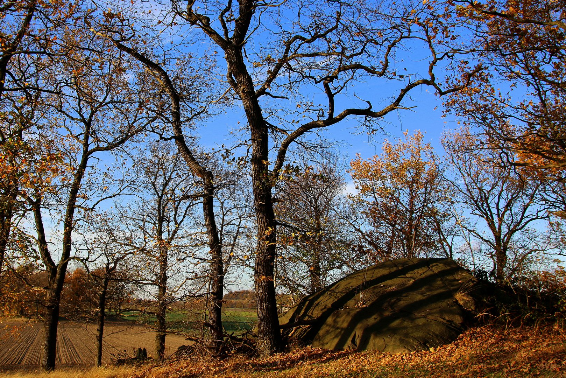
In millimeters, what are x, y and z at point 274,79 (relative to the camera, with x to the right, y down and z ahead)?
(-238, -2929, 9094)

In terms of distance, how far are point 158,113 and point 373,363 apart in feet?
31.8

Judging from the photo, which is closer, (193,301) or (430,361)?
(430,361)

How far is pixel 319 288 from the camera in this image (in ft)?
38.1

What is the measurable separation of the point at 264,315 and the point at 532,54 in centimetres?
942

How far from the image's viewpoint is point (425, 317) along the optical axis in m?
7.89

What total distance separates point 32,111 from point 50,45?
3.15m

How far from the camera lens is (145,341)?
32.3 meters

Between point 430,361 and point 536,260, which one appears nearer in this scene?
point 430,361

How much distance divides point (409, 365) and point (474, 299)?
10.2 ft

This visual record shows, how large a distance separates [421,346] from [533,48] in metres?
7.35

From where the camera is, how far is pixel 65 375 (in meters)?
9.89

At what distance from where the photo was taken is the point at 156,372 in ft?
25.3

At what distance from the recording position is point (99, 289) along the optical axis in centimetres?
1370

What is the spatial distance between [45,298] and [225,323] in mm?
7745

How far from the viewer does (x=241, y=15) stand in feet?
28.4

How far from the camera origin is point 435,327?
7555 millimetres

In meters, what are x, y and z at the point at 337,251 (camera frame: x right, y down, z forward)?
(1.39, 1.60, 8.75)

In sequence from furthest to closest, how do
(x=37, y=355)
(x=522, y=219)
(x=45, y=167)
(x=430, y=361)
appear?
(x=37, y=355) → (x=522, y=219) → (x=45, y=167) → (x=430, y=361)

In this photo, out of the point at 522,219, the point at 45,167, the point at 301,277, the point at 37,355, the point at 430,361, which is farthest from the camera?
the point at 37,355

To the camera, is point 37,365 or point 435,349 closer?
point 435,349

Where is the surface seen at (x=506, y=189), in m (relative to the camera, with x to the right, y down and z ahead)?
(13.95, 0.05, 21.27)

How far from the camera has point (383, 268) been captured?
10.5 meters
